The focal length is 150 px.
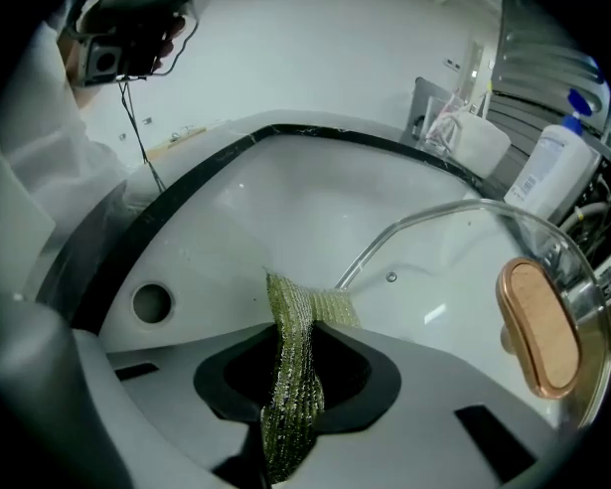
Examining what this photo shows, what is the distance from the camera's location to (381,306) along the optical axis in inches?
6.35

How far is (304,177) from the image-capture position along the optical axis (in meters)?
0.19

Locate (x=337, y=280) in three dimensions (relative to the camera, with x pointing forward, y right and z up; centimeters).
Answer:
(16.6, 3.6, -4.1)

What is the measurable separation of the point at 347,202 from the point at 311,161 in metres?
0.07

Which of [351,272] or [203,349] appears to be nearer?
[203,349]

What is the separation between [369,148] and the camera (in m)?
0.17

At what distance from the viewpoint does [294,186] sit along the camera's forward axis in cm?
18.8

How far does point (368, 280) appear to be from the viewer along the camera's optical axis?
0.560ft

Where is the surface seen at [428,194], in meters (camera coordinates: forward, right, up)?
(0.178, 0.181, 0.074)

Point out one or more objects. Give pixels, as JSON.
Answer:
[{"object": "green mesh scrubber", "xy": [298, 380]}]

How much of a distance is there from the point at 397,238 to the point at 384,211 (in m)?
0.04

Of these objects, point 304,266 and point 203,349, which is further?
point 304,266

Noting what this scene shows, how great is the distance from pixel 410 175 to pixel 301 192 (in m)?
0.16

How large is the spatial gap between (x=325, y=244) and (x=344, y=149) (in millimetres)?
128

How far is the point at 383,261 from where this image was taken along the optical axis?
6.81 inches

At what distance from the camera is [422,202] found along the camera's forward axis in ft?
0.60

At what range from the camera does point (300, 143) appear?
177 millimetres

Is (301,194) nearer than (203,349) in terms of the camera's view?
No
